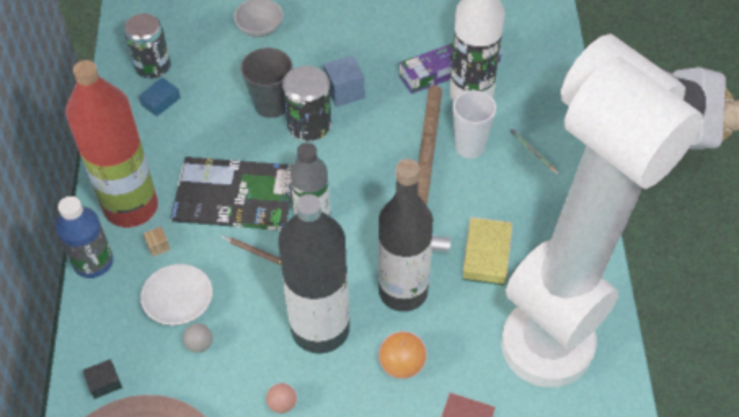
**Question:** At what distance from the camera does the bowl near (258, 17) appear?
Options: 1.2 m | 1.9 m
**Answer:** 1.9 m

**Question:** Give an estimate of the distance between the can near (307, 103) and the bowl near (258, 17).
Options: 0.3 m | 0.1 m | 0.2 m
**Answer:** 0.3 m

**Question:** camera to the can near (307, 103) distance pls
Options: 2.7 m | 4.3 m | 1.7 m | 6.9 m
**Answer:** 1.7 m

